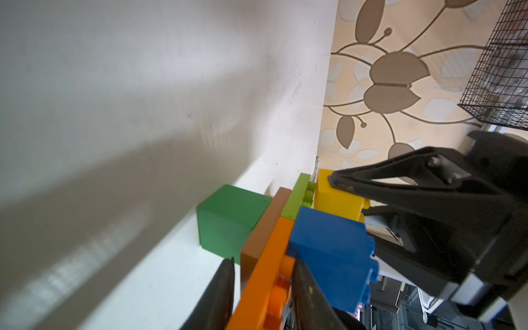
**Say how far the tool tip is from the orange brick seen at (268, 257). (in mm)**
16

